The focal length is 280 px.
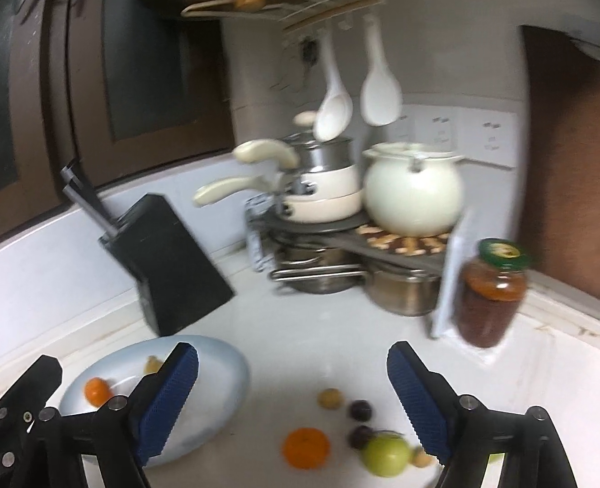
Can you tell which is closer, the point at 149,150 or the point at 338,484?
the point at 338,484

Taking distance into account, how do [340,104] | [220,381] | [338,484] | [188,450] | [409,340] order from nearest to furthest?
[338,484], [188,450], [220,381], [409,340], [340,104]

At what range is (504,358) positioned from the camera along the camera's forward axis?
305mm

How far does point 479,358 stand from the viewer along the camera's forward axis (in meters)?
0.317

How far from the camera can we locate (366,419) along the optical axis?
0.260 m

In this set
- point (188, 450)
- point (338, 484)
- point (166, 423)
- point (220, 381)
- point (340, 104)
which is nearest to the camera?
point (166, 423)

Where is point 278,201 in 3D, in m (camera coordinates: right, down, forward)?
(-0.036, -0.075, 0.486)

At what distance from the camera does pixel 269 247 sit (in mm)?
595

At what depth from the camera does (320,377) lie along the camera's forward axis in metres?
0.336

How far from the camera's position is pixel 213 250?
581mm

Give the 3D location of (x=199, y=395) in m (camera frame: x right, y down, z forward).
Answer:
(-0.132, 0.197, 0.311)

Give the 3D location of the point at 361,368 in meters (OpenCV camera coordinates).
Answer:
(0.084, 0.166, 0.342)

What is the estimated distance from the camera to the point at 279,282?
56.3cm

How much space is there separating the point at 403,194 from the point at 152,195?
1.224ft

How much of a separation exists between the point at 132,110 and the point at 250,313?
0.472 m

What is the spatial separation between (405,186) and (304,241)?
20.0 centimetres

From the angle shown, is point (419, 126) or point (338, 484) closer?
point (338, 484)

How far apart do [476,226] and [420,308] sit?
7.14 inches

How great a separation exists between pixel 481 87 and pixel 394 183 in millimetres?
241

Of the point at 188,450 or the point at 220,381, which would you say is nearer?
the point at 188,450

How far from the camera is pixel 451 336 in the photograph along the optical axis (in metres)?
0.365

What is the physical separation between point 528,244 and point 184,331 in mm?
598

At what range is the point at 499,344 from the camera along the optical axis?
12.91 inches
